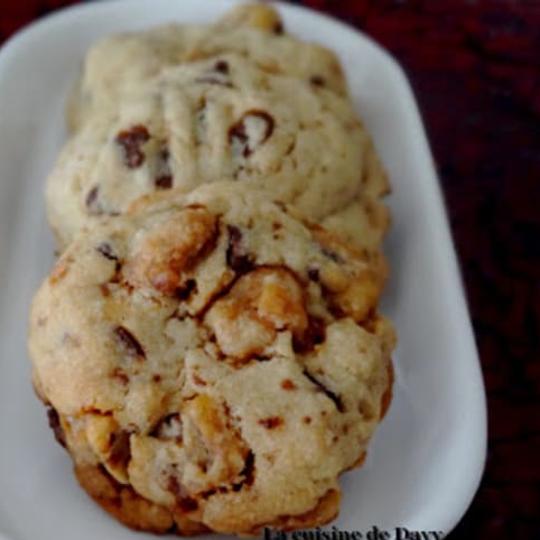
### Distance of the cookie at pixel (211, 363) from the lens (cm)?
24.2 centimeters.

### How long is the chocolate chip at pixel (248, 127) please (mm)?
It measures roughly 10 millimeters.

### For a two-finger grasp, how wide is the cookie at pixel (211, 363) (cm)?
I'd put it at 6.7 centimeters.

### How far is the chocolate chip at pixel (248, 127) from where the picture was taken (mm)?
Approximately 278 millimeters.

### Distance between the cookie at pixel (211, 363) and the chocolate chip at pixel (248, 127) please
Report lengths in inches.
Around 2.4 inches.

